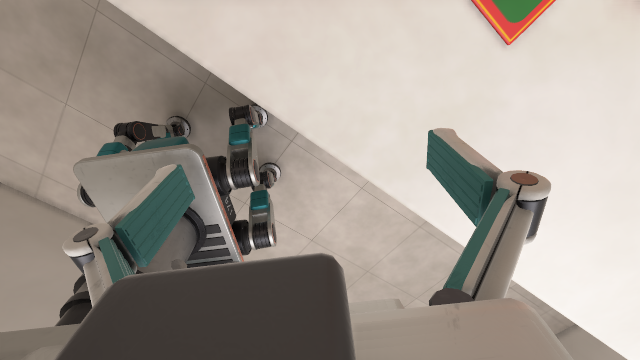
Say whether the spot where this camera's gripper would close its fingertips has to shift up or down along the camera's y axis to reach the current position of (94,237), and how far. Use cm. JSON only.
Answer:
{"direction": "down", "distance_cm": 3.2}

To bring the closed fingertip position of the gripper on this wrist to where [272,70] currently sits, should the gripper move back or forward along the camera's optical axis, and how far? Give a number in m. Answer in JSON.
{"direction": "forward", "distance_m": 0.211}

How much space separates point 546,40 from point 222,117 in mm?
1057

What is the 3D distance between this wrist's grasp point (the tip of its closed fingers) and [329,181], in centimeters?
116.0

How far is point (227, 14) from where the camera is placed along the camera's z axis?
35.0 cm

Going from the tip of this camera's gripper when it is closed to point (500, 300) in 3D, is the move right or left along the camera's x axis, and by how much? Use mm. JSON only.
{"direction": "right", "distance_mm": 41}

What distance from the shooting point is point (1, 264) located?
3.593 ft

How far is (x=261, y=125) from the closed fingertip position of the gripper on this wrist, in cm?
104.2

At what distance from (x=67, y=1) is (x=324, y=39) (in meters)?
1.117

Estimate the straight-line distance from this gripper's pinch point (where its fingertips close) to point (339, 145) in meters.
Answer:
0.274

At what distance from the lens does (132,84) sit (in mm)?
1096

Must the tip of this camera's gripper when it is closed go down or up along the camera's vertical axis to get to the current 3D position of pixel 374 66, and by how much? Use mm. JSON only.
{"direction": "up", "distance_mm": 143}

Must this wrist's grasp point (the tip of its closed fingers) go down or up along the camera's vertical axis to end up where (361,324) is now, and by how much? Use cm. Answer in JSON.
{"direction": "down", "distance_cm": 3.4}

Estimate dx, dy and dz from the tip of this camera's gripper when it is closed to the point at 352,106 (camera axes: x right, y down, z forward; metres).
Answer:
(0.055, -0.096, 0.238)

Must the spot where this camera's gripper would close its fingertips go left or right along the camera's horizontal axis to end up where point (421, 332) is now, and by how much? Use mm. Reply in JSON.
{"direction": "right", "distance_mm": 25}

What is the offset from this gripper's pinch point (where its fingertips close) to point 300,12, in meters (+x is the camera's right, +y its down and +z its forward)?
(-0.015, -0.196, 0.178)

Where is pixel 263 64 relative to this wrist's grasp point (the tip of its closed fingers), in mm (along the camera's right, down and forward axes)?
(-66, -144, 207)

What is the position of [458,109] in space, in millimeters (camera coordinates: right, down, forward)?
(201, -102, 416)

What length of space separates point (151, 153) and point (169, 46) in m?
0.600

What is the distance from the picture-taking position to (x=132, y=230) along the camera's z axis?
12.4cm
